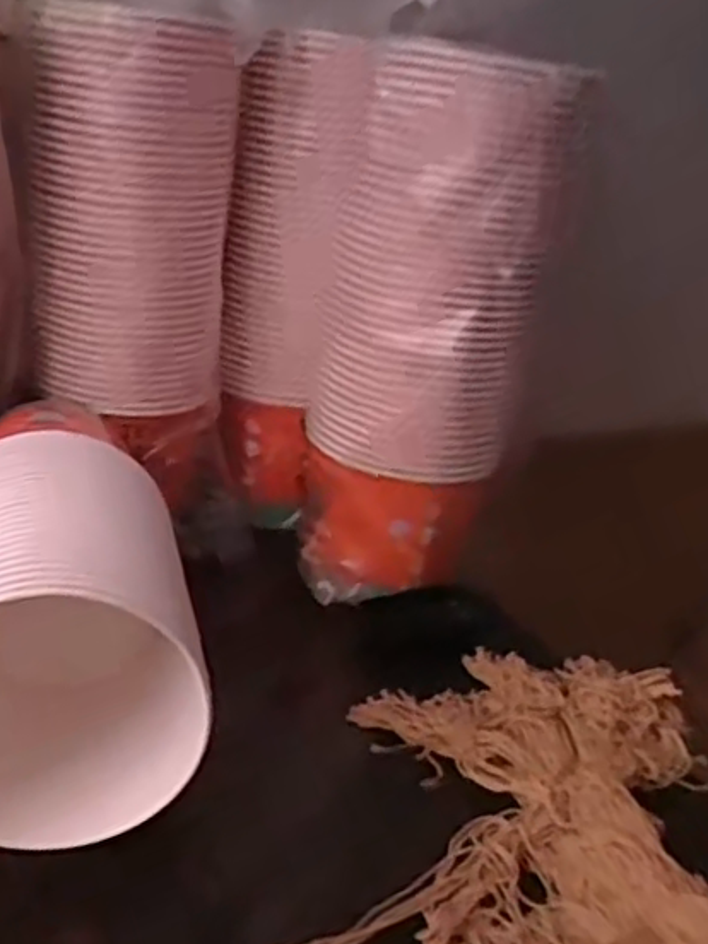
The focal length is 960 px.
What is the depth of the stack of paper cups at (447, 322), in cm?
72.7
